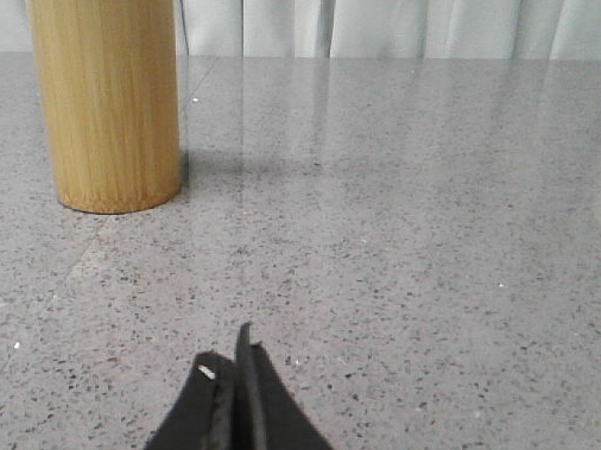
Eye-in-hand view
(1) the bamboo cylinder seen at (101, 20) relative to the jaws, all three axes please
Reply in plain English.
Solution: The hand-frame displacement from the fingertips to the bamboo cylinder is 6.5 cm left, 6.8 cm up and 21.9 cm forward.
